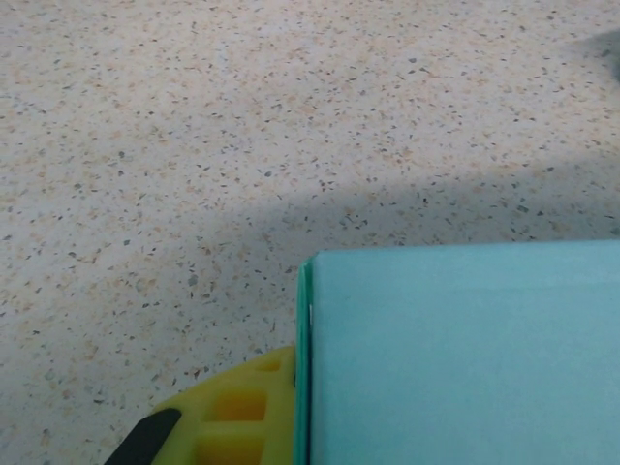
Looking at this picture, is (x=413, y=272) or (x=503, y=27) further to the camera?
(x=503, y=27)

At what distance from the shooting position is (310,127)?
0.655 feet

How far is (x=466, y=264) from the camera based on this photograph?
0.201 ft

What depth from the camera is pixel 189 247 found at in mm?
174

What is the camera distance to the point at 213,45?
0.230 metres

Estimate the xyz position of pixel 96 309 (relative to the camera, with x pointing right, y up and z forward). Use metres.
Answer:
(-0.093, -0.034, 0.163)

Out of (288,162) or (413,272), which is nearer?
(413,272)

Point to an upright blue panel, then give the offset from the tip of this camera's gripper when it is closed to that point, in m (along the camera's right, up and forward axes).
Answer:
(465, 359), offset (0.020, 0.017, -0.042)

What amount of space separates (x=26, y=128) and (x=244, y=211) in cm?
14.0

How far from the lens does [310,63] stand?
0.219 meters

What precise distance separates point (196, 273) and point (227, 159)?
0.203ft

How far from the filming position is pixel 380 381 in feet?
0.169

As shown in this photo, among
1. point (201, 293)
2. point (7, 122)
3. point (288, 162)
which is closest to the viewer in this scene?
point (201, 293)

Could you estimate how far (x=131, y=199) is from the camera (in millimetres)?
186

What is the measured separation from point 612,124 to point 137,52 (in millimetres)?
271

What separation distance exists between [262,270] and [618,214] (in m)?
0.164

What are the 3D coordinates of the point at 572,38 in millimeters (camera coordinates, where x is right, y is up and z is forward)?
(153, 113, 219)

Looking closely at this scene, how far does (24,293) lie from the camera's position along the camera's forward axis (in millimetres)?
168
